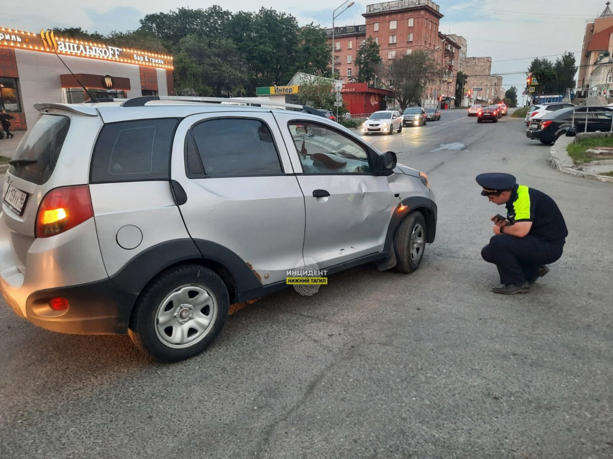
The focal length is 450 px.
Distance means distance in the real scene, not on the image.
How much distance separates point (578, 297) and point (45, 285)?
4513 mm

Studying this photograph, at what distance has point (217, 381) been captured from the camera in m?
3.02

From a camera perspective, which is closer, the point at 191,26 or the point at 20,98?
the point at 20,98

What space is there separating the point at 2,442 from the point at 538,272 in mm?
4528

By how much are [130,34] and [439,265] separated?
58.1 m

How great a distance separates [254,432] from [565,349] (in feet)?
7.81

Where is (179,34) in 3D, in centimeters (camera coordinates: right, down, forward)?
(-1899, -2915, 6794)

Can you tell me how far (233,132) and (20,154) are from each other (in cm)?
150

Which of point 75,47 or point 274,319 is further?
point 75,47

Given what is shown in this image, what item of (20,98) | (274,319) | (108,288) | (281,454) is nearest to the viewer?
(281,454)

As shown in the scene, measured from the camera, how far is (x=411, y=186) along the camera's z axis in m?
4.85

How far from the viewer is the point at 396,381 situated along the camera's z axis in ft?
9.79

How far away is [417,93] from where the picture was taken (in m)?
63.2

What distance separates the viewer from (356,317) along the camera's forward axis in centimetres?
395

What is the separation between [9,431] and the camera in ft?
8.30

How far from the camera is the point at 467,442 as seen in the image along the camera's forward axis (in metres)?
2.42

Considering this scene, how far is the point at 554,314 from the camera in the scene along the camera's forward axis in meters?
4.00

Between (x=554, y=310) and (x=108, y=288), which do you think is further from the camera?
(x=554, y=310)

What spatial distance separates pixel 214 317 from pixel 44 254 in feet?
3.89

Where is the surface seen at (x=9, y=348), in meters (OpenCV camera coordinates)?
(-2.26, 0.91, 3.46)

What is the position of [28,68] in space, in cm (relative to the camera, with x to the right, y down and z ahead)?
(-1586, -924, 2595)

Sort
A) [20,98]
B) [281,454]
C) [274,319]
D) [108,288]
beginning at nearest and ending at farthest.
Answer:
[281,454] → [108,288] → [274,319] → [20,98]

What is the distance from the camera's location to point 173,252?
2965 millimetres
